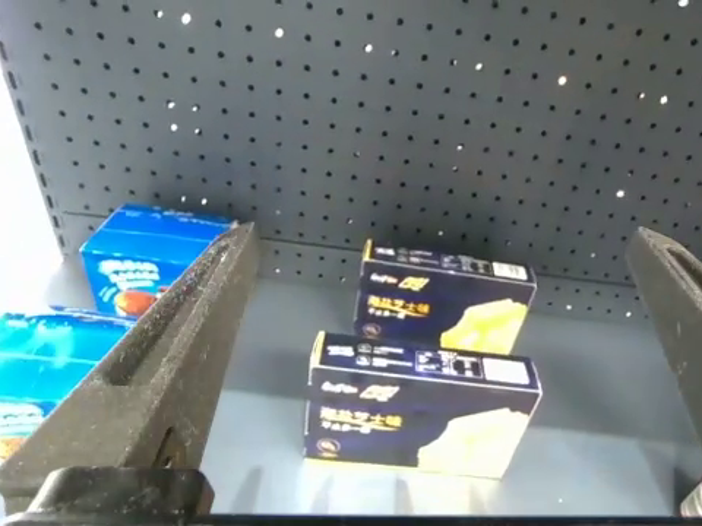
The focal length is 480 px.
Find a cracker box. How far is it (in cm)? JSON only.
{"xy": [443, 300], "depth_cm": 50.2}
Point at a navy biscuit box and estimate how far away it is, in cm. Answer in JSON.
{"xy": [417, 406], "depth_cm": 37.6}
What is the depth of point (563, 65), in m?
0.46
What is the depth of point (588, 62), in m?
0.46
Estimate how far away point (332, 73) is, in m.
0.47
